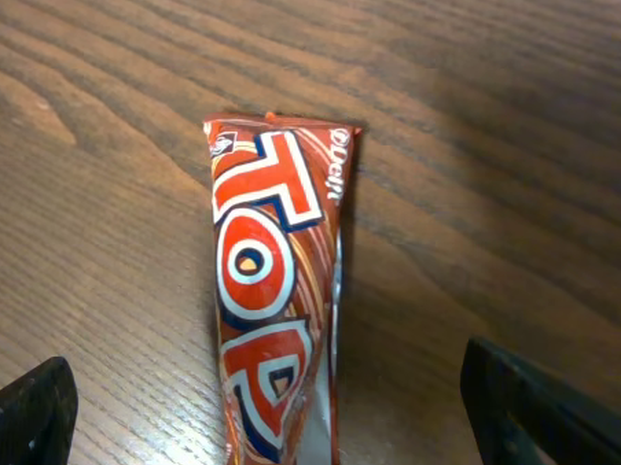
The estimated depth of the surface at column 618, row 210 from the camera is 14.4 cm.
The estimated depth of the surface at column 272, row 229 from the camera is 12.4 cm.
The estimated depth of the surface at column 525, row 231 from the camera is 14.4 cm.
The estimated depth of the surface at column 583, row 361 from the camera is 13.4 cm.
